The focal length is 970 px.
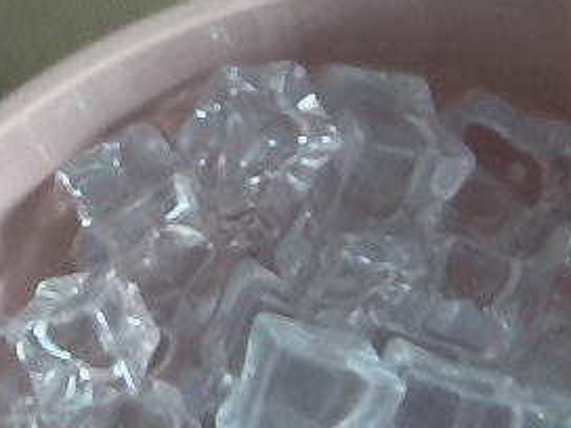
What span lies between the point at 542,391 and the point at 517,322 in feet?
0.042

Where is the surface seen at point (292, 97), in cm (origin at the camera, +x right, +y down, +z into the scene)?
(0.1, -1.9, 16.2)

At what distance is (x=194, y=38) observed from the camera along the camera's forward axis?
0.412 ft

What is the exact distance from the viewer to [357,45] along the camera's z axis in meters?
0.155

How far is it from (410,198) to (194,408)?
52 millimetres

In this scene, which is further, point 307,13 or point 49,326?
point 49,326

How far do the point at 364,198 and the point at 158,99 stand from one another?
0.039 m

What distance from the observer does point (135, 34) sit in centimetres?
11.7

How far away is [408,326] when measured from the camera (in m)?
0.173

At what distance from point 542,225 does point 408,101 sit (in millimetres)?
32

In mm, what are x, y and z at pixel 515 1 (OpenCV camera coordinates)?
(31, -29, 133)

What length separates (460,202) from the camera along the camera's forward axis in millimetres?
174

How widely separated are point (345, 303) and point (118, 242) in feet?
0.133

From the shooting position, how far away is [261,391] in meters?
0.168

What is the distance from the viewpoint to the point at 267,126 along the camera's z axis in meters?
0.162

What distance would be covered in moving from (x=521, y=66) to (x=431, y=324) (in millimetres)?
47

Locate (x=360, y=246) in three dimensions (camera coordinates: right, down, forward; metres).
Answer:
(0.013, 0.005, 0.171)

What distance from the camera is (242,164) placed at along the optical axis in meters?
0.164

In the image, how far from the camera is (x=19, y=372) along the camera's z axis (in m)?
0.169

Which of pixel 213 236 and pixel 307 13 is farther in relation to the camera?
pixel 213 236

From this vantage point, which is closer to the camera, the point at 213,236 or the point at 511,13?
the point at 511,13
